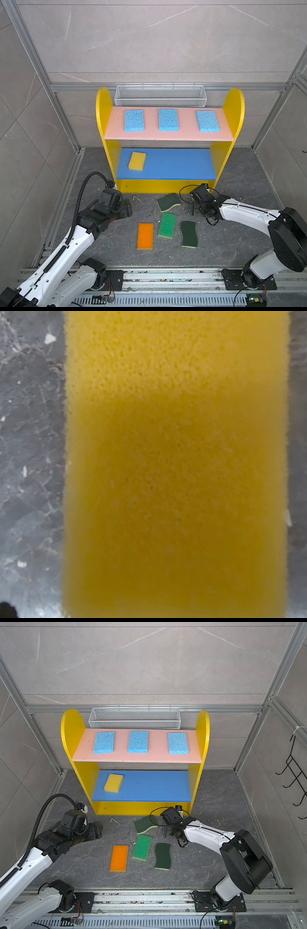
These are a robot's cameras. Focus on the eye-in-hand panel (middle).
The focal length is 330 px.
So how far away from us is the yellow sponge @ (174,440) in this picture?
10 centimeters
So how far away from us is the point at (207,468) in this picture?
10 centimeters
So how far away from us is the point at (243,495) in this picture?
10 centimeters
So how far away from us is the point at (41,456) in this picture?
13 centimeters
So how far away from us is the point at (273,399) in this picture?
10 centimeters
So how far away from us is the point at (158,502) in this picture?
10 centimeters
